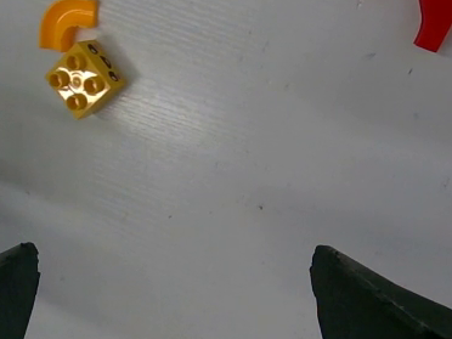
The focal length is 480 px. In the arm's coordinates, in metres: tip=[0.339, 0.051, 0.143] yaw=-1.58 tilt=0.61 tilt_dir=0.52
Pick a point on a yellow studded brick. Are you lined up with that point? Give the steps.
Yellow studded brick: pixel (84, 79)
Where the gripper would land if lowered straight down: (261, 149)
Gap right in the image ≈ -0.097 m
Gap up in the image ≈ 0.038 m
Image right, in the arm's axes = (cos(yaw), sin(yaw)) = (cos(-1.58), sin(-1.58)) = (-0.009, -1.000)
Image up, in the arm's axes = (-sin(yaw), cos(yaw)) = (1.000, -0.009)
Move = gap right × image right + gap up × image up = -0.097 × (-0.009, -1.000) + 0.038 × (1.000, -0.009) = (0.039, 0.097) m
New position = tip + move = (0.339, 0.051) + (0.039, 0.097) = (0.378, 0.148) m
Distance to move = √(0.039² + 0.097²) = 0.105 m
Lined up (within 0.02 m)? 0.105 ≥ 0.02, so no
